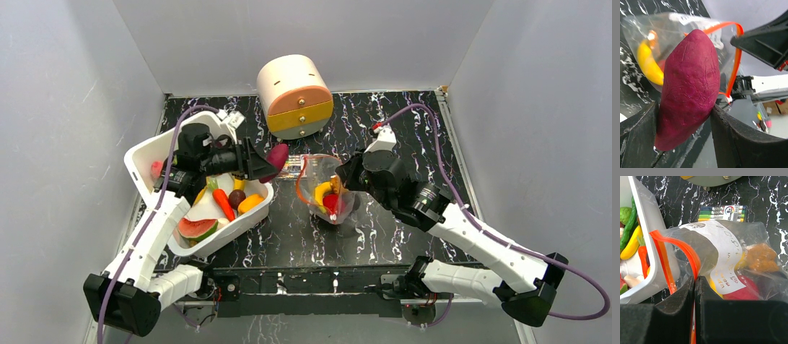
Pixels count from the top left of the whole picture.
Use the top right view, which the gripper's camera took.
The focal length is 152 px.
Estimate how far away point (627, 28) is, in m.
0.398
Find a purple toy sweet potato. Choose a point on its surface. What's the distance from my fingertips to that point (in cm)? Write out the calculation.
Where the fingertips would meet: at (683, 104), depth ~ 14.9 cm
Purple toy sweet potato: at (688, 87), depth ~ 11.3 cm
Ahead = object depth - fingertip depth = 11.3 - 14.9 = -3.6 cm
Right of the fingertips ~ 0.4 cm
Down from the fingertips ~ -1.7 cm
Distance = sqrt(ahead**2 + right**2 + down**2) = sqrt((-3.6)**2 + 0.4**2 + (-1.7)**2) = 4.0 cm
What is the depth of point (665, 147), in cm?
13.6
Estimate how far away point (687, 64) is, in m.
0.111
